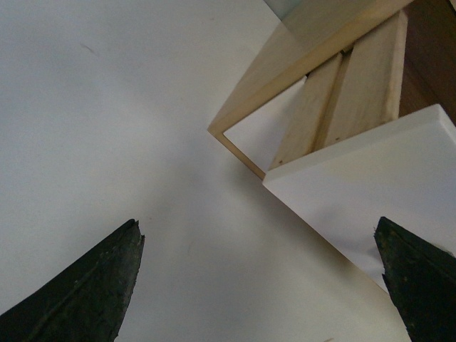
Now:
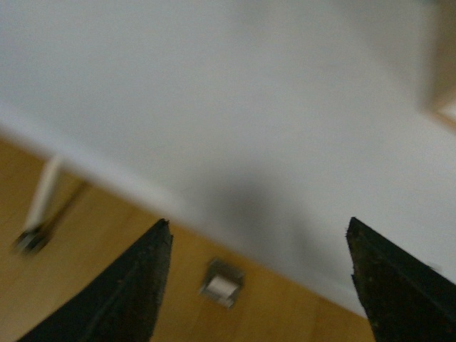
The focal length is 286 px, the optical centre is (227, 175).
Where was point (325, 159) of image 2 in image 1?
[9, 154]
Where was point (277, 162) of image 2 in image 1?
out of view
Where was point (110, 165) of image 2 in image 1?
out of view
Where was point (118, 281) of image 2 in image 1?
on the gripper
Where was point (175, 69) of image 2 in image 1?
out of view
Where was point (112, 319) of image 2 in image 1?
on the gripper
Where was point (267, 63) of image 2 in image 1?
out of view
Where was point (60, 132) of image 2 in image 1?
out of view
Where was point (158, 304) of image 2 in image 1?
on the gripper
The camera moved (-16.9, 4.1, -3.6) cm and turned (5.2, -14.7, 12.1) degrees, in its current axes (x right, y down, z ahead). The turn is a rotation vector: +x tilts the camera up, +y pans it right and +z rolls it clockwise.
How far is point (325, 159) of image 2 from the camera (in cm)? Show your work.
In image 1: (9, 154)
Lens distortion: small
With the camera's turn undone = (9, 154) rotated by (-5.2, 14.7, -12.1) degrees = (110, 214)
Disparity in x = 110 - 325 = -215 px
Pixels from centre = 110 - 227 = -117 px
Depth = (focal length · move right - pixels from centre · move ahead) / disparity = (286 · (-16.9) - (-117) · (-3.6)) / (-215) = (-4833.4 - 421.2) / (-215) = -5254.6 / (-215) = 24.4 cm
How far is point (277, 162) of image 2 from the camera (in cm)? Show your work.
In image 1: out of view, so can't triangulate
Depth by eye ≈ 22.4 cm
